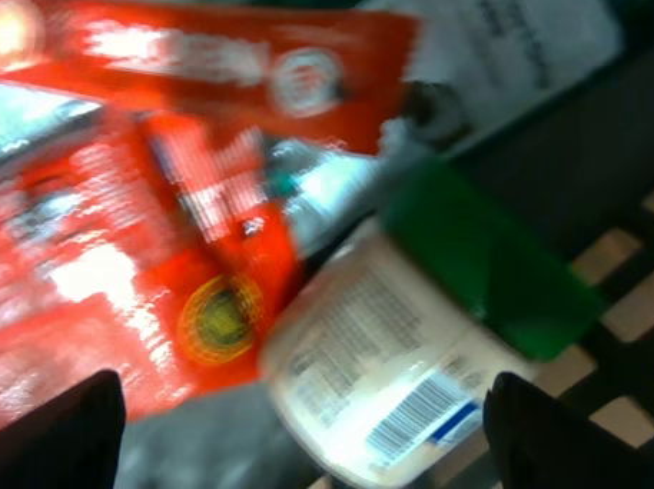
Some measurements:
Measured across, the green lid located at x=474, y=250 comes to 0.02 m.
From one end to the other, the green lid located at x=474, y=250 is roughly 0.06 m.
The red Original packet located at x=292, y=72 appears at a camera distance of 0.10 m.
